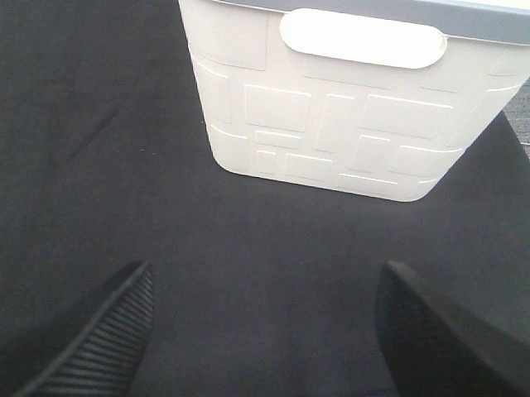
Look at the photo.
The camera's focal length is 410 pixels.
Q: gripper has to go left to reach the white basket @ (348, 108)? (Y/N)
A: N.
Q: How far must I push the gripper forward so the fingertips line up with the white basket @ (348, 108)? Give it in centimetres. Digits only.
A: 18.4
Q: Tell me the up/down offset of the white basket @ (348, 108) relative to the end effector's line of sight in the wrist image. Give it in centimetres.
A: up: 1.9
